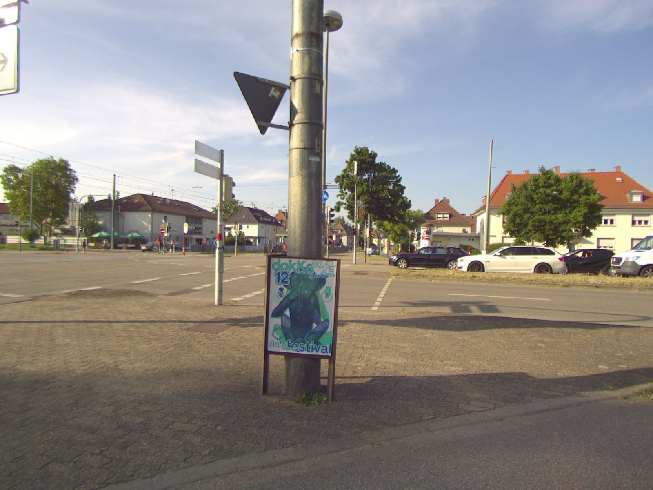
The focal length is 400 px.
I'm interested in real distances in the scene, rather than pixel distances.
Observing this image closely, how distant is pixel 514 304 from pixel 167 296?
28.2 feet

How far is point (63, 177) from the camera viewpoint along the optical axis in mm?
65814

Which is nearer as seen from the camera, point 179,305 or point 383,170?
point 179,305

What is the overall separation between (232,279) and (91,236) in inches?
2365

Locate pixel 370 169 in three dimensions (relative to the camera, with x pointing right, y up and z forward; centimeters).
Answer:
(573, 964, 5363)

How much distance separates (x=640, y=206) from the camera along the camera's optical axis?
5034cm

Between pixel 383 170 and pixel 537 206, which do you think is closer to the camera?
pixel 537 206

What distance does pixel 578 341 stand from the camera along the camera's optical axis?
5.95 m

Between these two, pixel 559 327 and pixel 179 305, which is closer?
pixel 559 327

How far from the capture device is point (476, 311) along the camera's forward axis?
915cm

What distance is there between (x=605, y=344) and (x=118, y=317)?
7591mm

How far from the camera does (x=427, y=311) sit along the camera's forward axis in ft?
27.2

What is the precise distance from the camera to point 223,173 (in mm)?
9006

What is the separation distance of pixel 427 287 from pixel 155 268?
11.5 m

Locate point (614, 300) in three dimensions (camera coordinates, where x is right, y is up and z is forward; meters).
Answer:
(7.66, -1.42, 11.18)

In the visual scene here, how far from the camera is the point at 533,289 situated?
514 inches

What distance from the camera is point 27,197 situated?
62578 mm

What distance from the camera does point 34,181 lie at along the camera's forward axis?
6209cm

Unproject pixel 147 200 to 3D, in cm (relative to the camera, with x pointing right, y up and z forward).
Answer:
(-3259, 778, 7131)

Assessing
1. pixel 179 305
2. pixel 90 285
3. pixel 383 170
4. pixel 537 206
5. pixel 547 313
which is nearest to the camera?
pixel 179 305

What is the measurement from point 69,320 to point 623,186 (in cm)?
6313

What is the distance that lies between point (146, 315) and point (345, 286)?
22.8 ft

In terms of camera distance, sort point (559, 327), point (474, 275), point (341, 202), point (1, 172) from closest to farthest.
1. point (559, 327)
2. point (474, 275)
3. point (341, 202)
4. point (1, 172)
